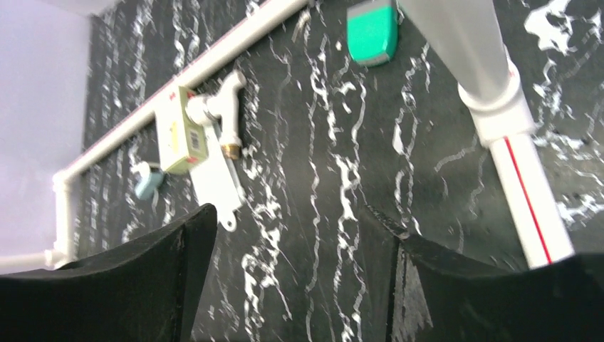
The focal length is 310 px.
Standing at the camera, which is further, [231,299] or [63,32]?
[63,32]

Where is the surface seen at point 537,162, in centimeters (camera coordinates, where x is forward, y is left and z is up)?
(19.5, -15.0, 0.7)

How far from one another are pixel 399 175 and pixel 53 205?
82.0cm

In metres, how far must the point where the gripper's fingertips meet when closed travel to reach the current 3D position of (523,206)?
0.16

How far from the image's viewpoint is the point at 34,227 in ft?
2.29

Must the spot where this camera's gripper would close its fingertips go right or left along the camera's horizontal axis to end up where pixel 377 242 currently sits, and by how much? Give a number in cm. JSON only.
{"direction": "right", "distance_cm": 3.3}

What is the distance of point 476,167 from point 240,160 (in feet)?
0.87

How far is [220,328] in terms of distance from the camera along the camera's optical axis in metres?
0.39

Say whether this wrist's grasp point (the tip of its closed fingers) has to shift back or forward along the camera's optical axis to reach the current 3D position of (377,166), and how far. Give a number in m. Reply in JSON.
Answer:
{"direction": "forward", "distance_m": 0.135}

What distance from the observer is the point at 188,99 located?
17.05 inches

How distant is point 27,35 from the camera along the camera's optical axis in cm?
69.2

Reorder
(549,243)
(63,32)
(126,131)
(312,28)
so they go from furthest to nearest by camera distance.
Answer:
(63,32)
(126,131)
(312,28)
(549,243)

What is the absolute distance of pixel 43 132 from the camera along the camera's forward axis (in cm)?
71.2

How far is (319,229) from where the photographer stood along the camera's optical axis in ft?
1.04

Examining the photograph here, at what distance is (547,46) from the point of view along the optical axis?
0.706ft

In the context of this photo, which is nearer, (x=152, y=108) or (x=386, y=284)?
(x=386, y=284)

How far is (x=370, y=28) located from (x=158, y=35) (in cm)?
43.1

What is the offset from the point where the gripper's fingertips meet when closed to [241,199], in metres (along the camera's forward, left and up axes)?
(0.236, 0.068, -0.013)

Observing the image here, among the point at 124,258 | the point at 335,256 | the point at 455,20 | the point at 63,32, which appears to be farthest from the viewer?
the point at 63,32

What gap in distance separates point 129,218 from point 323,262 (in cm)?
41.9

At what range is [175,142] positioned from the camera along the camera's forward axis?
40.8cm

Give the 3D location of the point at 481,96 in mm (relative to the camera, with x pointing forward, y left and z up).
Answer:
(185, -108, 47)

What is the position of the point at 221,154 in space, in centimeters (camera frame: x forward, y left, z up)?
(40.8, 10.7, 2.6)

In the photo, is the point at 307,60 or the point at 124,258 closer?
the point at 124,258

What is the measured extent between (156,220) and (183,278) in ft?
1.48

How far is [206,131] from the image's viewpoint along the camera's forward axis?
42.8 cm

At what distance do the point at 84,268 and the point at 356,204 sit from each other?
0.24m
